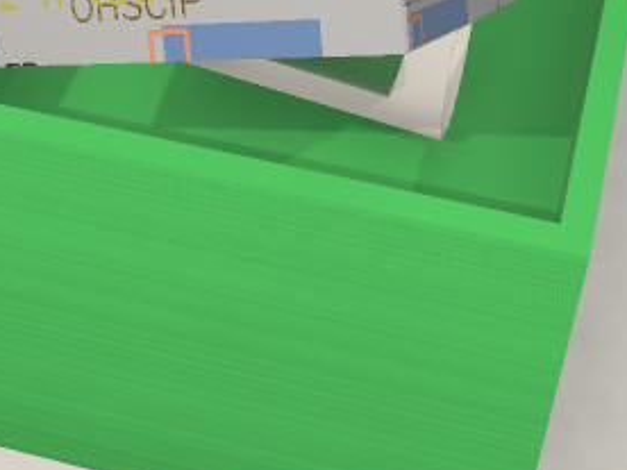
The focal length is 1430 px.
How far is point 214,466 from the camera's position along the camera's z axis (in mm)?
481

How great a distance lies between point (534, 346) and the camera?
0.385 m

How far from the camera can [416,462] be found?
17.51 inches

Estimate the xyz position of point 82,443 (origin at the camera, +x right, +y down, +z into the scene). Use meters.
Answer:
(-0.079, 0.071, 0.494)

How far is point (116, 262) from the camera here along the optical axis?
40.8 centimetres

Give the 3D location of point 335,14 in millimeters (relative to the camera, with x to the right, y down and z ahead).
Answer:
(5, -54, 344)

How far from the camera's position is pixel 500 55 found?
25.20 inches

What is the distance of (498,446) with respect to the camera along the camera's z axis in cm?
42.6

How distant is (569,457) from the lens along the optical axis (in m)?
0.513

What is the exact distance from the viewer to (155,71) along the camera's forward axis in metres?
0.630

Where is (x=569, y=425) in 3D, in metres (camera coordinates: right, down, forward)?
(0.092, 0.069, 0.521)

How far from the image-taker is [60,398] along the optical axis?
1.557 feet
